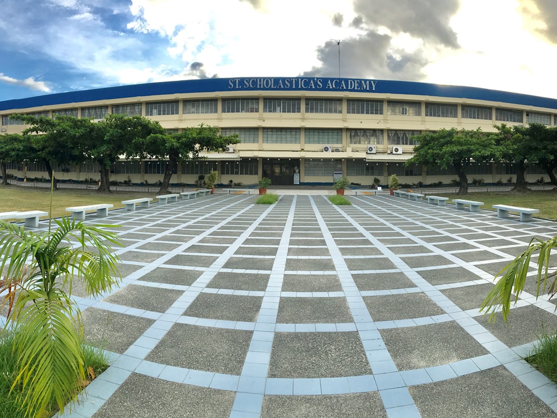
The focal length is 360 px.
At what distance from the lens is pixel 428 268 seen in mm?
7713

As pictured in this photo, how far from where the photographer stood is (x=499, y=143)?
32839mm

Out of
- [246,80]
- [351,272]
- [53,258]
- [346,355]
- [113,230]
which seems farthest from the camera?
[246,80]

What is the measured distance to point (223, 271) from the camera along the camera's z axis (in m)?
7.70

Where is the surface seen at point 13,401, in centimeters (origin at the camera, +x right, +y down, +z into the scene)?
(-220, 161, 320)

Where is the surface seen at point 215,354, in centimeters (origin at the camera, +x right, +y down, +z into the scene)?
(-72, 168, 428)

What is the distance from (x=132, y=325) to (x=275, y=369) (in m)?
2.27

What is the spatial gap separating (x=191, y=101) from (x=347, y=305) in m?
42.3

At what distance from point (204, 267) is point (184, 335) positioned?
3.28 m

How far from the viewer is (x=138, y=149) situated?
30.0m

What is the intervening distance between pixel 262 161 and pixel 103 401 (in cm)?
3952

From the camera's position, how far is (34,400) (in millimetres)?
2635

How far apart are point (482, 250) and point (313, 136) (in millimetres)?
33764

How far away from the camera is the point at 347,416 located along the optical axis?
3.17 meters

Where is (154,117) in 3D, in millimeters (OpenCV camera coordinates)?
(-14789, -11068, 45063)

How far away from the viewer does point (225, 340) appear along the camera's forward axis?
4.62 meters

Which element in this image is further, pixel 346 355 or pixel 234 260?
pixel 234 260

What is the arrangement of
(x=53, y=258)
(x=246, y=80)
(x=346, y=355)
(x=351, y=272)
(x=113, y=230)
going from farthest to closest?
(x=246, y=80) → (x=113, y=230) → (x=351, y=272) → (x=346, y=355) → (x=53, y=258)

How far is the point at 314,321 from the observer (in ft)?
16.9

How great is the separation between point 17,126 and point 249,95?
36.9m

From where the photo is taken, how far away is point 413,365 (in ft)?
12.9

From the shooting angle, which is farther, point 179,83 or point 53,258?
point 179,83

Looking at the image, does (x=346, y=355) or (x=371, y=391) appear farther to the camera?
(x=346, y=355)
